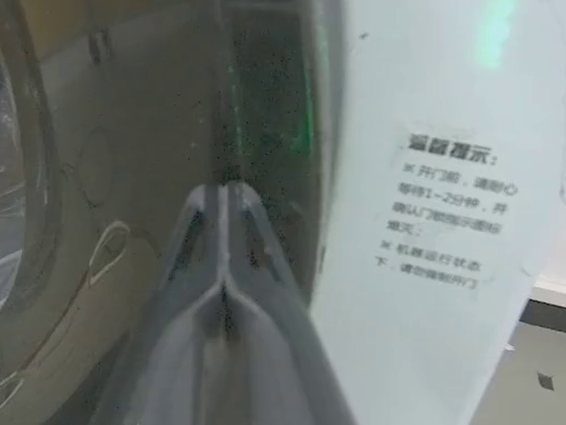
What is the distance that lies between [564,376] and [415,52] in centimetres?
74.1

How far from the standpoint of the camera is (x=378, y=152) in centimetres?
15.7

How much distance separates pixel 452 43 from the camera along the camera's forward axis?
5.36 inches

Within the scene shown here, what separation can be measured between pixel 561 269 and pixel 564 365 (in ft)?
0.432

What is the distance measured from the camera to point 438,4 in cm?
13.2

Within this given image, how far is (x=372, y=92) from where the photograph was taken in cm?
14.8

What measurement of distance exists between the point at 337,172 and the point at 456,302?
0.057m

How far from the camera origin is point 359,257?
17.8cm

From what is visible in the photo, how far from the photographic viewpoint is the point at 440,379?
0.654 ft

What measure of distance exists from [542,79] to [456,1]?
0.028m

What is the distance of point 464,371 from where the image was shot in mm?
195

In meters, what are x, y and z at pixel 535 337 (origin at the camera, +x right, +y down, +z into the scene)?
(0.346, 0.172, 0.800)

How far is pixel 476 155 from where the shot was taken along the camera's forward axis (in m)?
0.151

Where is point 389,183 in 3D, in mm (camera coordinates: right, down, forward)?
(31, -8, 162)

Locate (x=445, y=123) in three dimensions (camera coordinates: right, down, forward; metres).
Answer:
(0.043, -0.024, 0.148)

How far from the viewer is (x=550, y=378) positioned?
29.46 inches
